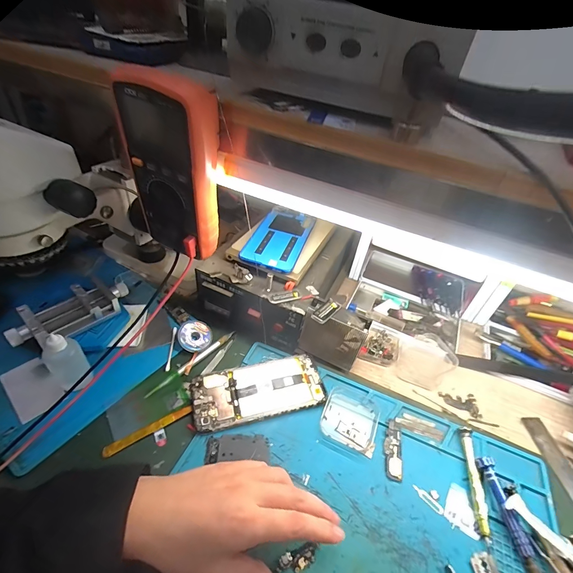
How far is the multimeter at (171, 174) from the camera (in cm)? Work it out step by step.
Edges: (167, 72), (167, 248)
True span across the line of sight ~ 17.7 cm
Span in pixels = 248 - 72 = 176 px
Focal length ~ 320 px
Depth = focal length * true span / span in pixels = 320 * 17.7 / 176 = 32.2 cm
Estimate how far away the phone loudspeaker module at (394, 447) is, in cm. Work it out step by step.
Edges: (391, 419), (395, 482)
True span across the line of sight ~ 7.3 cm
Span in pixels = sqrt((395 - 391)**2 + (482 - 419)**2) = 63 px
Depth = focal length * true span / span in pixels = 320 * 7.3 / 63 = 37.1 cm
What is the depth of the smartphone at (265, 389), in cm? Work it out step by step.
Edges: (191, 410), (319, 376)
True span across the line of sight ~ 16.7 cm
Span in pixels = sqrt((319 - 191)**2 + (410 - 376)**2) = 132 px
Depth = focal length * true span / span in pixels = 320 * 16.7 / 132 = 40.5 cm
